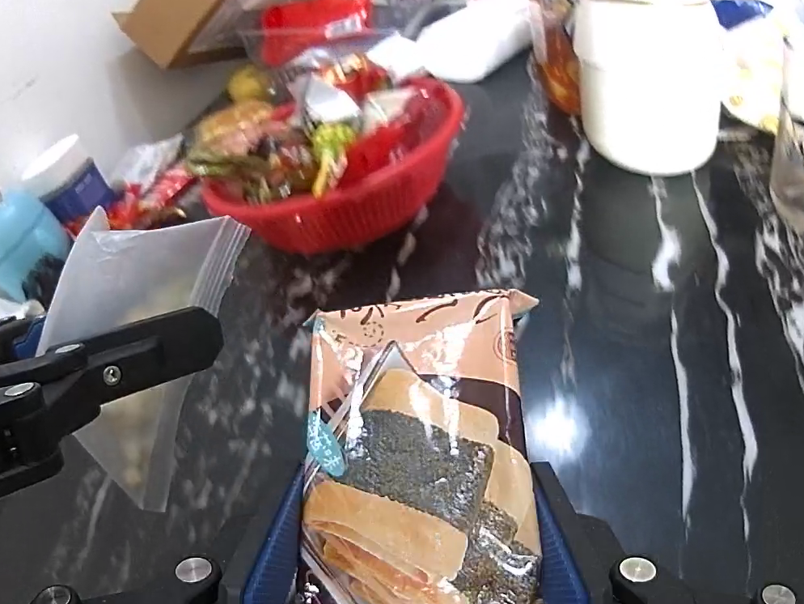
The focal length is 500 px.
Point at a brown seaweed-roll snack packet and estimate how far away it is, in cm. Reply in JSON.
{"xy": [419, 521], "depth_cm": 10.1}
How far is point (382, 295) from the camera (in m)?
0.27
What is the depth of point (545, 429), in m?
0.20
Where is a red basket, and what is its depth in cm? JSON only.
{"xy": [374, 206], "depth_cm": 26.4}
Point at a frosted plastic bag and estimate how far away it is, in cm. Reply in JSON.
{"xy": [118, 276], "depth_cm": 13.5}
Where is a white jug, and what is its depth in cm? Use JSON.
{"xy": [649, 35], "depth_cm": 21.4}
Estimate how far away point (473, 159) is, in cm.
34.6
